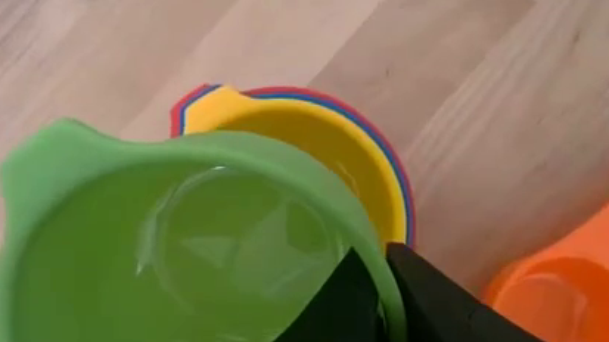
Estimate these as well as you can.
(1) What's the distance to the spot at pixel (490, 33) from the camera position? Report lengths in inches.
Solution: about 7.6 inches
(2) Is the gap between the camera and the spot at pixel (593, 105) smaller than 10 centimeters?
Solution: no
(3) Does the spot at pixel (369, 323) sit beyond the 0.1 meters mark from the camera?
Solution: no
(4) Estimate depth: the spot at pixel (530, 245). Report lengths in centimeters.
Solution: about 19.1 centimeters
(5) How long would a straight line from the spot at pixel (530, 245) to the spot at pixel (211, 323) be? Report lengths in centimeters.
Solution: about 13.6 centimeters
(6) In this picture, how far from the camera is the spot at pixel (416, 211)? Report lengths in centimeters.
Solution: about 19.6 centimeters
